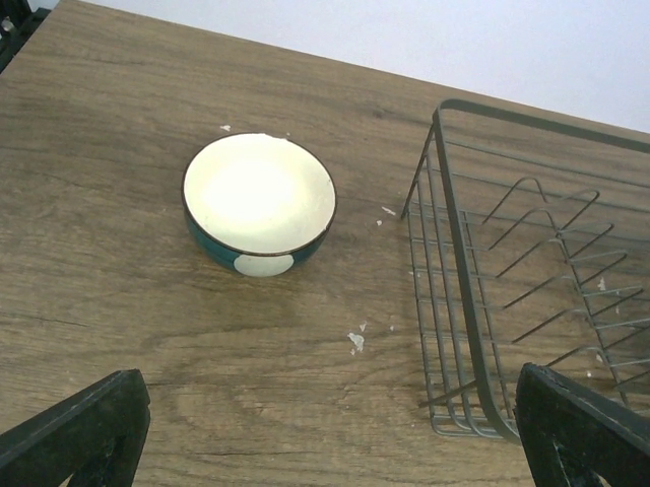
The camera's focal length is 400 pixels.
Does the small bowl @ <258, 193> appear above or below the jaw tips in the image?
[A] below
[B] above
B
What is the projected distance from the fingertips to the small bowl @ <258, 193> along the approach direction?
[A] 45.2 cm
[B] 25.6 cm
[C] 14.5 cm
B
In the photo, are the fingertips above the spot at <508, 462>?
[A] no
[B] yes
B
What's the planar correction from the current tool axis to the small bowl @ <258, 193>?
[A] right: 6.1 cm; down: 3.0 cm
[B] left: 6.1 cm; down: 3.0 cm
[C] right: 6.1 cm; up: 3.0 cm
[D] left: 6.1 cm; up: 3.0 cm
B
